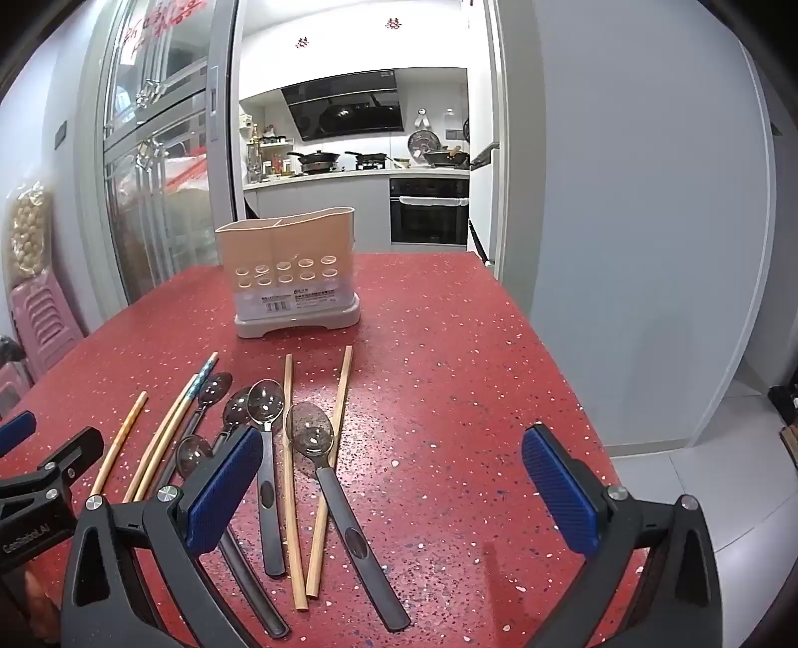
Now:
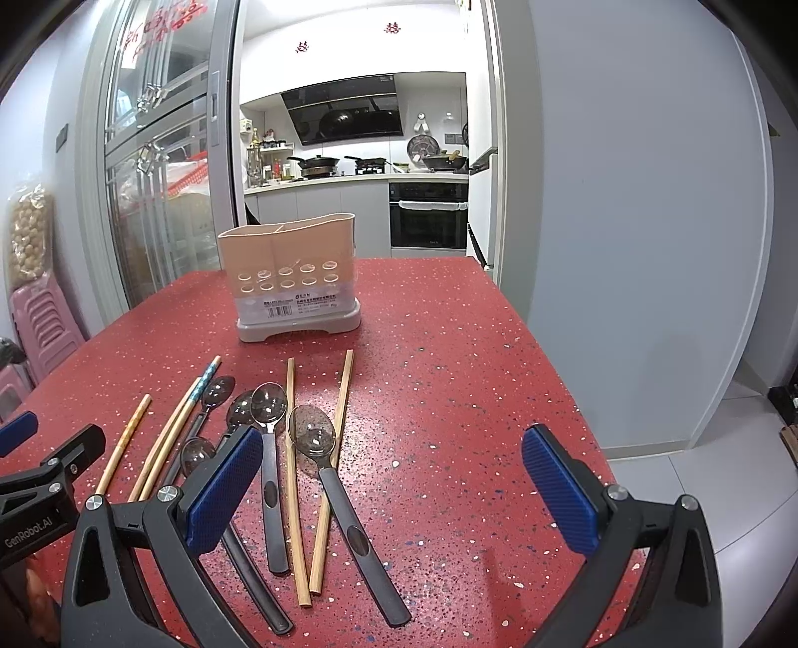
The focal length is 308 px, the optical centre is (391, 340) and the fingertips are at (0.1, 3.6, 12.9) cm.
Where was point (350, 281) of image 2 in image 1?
[349, 276]
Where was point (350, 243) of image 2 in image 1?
[350, 237]
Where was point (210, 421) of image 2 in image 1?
[206, 418]
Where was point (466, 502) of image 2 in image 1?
[467, 503]
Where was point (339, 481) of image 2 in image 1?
[337, 481]
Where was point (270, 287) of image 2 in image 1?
[268, 282]
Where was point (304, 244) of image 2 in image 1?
[304, 239]
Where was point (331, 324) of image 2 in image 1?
[330, 319]
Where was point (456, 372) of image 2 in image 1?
[457, 368]
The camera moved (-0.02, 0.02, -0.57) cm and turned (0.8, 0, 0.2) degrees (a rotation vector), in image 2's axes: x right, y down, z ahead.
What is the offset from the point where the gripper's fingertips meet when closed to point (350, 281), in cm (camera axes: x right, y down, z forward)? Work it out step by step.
In image 1: (349, 276)
Lens distortion: small
With the camera's turn undone = (349, 276) rotated by (-0.8, 0, -0.2) degrees = (349, 281)
Parallax in x = 349 - 350 = -1 px, too small to triangulate
Depth by eye: about 33.5 cm
Right of the camera: about -4.6 cm
Down from the camera: about -6.5 cm
From the fingertips = (right, down, depth) - fingertips = (-4.6, -6.5, 33.5) - (0.1, 3.6, 12.9) = (-4.7, -10.1, 20.6) cm
Would the fingertips close on that exact spot? no
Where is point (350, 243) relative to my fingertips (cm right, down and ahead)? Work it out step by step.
In image 1: (350, 237)
Lens distortion: small
With the camera's turn undone = (350, 237) rotated by (-0.8, 0, -0.2) degrees = (350, 242)
Parallax in y = 242 - 243 = -1 px, too small to triangulate
Depth by eye: about 31.6 cm
Right of the camera: about -4.4 cm
Down from the camera: about -10.3 cm
From the fingertips = (right, down, depth) - fingertips = (-4.4, -10.3, 31.6) - (0.1, 3.6, 12.9) = (-4.5, -13.9, 18.7) cm
Would the fingertips close on that exact spot? no
